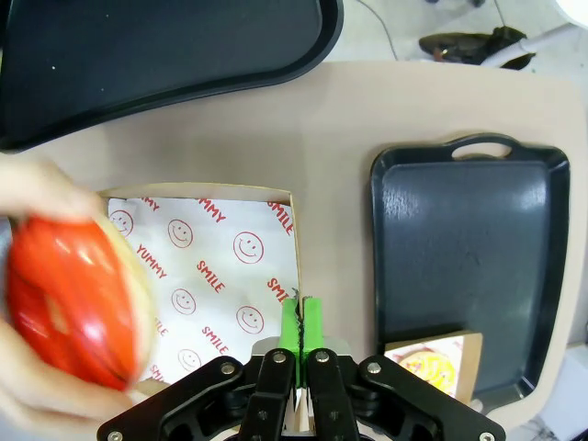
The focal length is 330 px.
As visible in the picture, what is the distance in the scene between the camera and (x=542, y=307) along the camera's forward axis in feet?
1.271

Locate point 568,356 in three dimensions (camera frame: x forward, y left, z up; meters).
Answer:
(1.293, -1.475, -0.703)

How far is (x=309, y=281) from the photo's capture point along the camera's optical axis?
38.1 centimetres

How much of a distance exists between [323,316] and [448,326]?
0.166 meters

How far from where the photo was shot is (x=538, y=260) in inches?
14.83

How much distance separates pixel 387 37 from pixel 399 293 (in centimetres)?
114.3

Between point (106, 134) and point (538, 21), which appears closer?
point (106, 134)

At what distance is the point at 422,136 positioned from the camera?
346 mm

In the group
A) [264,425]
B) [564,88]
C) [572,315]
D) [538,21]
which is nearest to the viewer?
[264,425]

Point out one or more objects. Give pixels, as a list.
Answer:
- red donut [69, 304]
- held cardboard box [197, 190]

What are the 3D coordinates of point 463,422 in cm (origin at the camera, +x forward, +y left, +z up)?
(6.6, -4.1, -4.9)

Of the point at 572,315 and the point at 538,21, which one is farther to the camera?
the point at 538,21

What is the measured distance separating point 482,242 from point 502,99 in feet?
0.588

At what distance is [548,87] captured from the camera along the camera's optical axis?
1.075ft

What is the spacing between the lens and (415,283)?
0.378 m

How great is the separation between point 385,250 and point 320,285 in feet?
0.279

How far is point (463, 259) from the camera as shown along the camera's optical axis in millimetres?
374

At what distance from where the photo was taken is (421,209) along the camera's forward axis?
362mm
